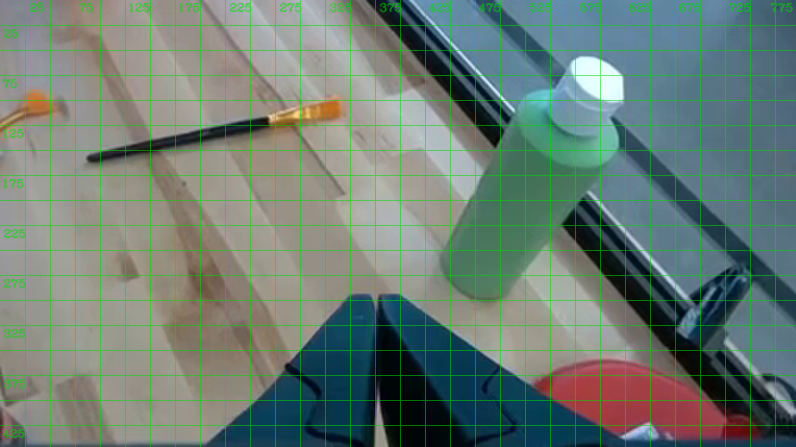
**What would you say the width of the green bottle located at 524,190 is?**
0.048 m

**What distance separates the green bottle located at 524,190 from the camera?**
0.291 m

